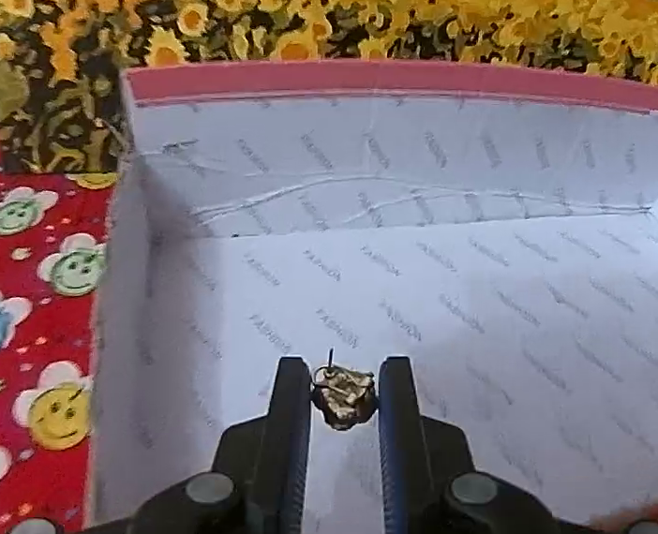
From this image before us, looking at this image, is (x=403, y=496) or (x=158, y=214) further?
(x=158, y=214)

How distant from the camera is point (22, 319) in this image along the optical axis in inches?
8.43

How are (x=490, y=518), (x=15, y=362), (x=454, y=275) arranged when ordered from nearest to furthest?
(x=490, y=518)
(x=15, y=362)
(x=454, y=275)

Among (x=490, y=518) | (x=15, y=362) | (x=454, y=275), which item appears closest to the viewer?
(x=490, y=518)

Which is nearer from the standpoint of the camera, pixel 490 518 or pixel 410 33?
pixel 490 518

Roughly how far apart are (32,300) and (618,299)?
0.852 feet

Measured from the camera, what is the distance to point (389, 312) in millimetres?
230

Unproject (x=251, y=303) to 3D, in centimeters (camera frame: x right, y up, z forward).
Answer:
(-3.1, -1.4, 22.9)

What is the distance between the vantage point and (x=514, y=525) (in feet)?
0.213

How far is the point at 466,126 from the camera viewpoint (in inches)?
8.96

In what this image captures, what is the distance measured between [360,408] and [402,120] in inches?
5.16

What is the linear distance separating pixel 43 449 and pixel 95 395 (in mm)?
59

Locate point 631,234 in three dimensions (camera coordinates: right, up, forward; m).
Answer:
(0.160, 0.016, 0.276)

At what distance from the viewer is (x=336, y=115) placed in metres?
0.214

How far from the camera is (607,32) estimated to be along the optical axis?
25.7cm

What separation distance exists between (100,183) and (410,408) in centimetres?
23.5

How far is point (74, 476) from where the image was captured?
172 mm

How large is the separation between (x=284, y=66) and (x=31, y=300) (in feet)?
0.466

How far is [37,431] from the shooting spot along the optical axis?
7.14 inches

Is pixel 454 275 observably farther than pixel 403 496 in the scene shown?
Yes

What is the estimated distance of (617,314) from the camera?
237 millimetres

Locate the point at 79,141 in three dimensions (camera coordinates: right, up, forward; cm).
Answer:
(-12.8, 6.3, 27.1)

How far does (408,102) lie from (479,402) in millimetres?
116
